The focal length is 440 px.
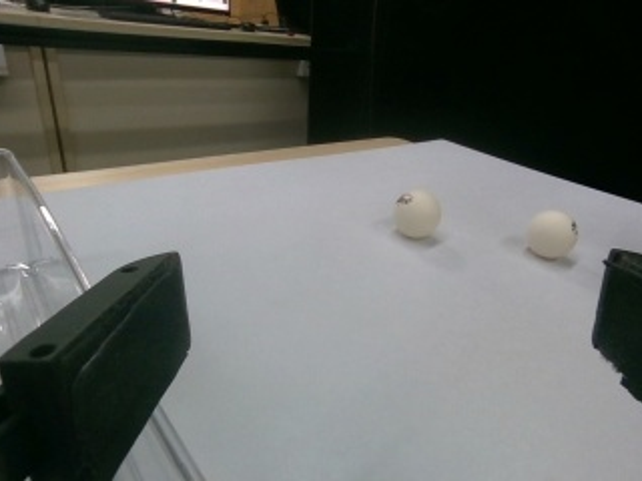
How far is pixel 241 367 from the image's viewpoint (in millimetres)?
219

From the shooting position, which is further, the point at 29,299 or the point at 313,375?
the point at 29,299

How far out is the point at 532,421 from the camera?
203 mm

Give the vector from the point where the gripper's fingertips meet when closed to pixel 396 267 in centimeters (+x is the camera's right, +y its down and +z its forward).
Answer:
(3.9, 1.3, 20.7)

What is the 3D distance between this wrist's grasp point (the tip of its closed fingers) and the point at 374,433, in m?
0.111

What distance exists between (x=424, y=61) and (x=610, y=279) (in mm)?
1215

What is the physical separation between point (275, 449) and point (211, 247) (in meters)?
0.173

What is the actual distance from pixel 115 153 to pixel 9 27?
42.8 centimetres

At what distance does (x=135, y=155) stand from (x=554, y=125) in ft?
4.248

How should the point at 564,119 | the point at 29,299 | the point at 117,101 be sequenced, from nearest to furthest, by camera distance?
1. the point at 29,299
2. the point at 564,119
3. the point at 117,101

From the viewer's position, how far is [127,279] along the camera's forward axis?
0.078 meters

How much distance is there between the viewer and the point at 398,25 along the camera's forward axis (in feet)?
4.016

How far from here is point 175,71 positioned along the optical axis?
1495mm

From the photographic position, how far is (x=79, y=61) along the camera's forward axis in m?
1.317

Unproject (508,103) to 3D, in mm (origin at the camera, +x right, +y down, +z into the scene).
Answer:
(432, -316, 974)

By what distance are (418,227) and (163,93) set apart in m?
1.389

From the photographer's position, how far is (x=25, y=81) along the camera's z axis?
1258 millimetres

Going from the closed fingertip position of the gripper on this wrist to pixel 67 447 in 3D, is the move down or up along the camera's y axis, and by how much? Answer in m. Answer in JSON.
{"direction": "down", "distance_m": 0.020}

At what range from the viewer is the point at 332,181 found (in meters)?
0.465

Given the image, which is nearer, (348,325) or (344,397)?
(344,397)

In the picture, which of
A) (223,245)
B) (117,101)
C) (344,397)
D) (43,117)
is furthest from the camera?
(117,101)

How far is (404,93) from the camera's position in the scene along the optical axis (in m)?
1.246

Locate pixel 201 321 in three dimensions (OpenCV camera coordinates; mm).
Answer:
(-66, 45, 247)

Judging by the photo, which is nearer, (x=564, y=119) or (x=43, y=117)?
(x=564, y=119)

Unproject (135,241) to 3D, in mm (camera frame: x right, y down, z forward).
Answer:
(-132, 1, 318)

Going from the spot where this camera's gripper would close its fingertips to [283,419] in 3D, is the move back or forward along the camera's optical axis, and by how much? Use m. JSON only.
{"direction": "forward", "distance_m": 0.082}

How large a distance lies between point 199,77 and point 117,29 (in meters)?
0.309
